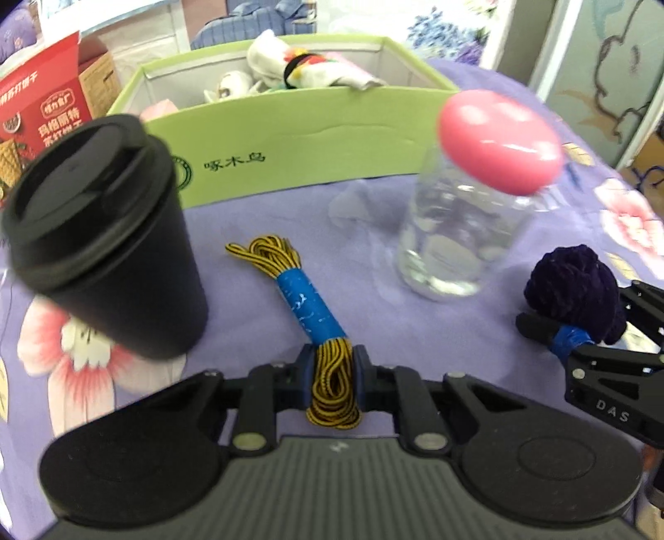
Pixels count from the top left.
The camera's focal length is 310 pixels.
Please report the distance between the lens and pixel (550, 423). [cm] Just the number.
5.7
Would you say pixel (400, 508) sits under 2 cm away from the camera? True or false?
false
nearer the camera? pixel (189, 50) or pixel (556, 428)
pixel (556, 428)
